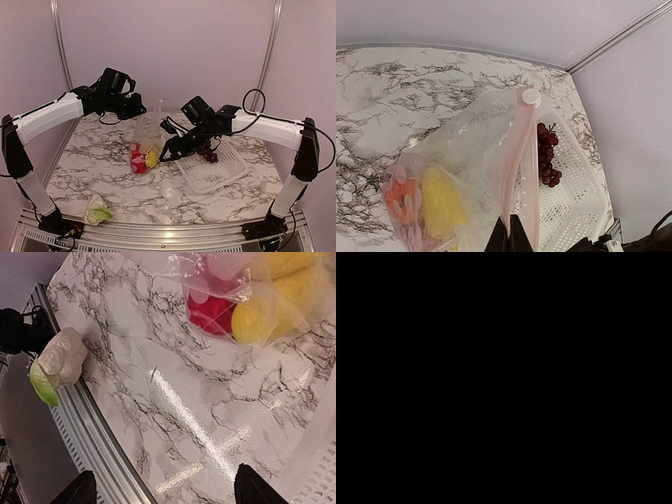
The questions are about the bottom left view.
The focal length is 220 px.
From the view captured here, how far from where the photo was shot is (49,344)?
0.325 meters

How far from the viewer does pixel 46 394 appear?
32.5 cm

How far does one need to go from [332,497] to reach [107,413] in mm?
344

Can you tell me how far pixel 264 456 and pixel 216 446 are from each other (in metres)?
0.059

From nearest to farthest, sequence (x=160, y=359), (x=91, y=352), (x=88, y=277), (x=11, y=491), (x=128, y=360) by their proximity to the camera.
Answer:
1. (x=160, y=359)
2. (x=128, y=360)
3. (x=91, y=352)
4. (x=88, y=277)
5. (x=11, y=491)

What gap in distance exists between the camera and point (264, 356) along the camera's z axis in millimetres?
233

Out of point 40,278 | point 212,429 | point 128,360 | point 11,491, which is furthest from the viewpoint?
point 11,491

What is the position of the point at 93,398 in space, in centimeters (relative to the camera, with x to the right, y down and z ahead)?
(-12.9, 3.6, 37.0)

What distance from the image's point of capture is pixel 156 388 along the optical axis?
30.4 centimetres

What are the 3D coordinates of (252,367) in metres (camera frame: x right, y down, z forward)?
(0.097, -0.012, 0.240)

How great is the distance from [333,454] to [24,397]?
67.1 cm

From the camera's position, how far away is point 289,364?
0.219m

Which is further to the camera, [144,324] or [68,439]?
[68,439]

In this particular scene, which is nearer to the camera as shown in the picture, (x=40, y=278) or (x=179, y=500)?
(x=179, y=500)

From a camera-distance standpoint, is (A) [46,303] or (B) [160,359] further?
(A) [46,303]

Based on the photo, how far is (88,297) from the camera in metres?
0.396

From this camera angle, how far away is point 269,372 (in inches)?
9.07

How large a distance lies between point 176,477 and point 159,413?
3.61 inches

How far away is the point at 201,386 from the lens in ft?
0.889

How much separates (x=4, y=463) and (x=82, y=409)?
0.583 m

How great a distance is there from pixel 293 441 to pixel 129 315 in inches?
11.40

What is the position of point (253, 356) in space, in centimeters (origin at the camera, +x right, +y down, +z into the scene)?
(9.8, -2.5, 24.0)

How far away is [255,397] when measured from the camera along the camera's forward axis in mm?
237
